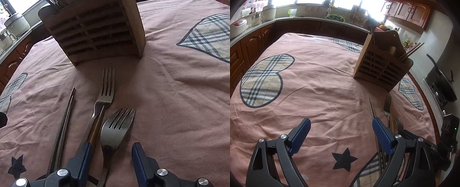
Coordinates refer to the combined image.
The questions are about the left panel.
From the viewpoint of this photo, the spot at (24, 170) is 15 centimeters away.
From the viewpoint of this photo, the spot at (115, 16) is 17 centimeters away.
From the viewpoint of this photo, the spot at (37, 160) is 15 centimeters away.
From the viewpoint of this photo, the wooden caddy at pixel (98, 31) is 20 centimeters away.
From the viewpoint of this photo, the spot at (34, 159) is 15 centimeters away.
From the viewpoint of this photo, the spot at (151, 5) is 40 centimeters away.
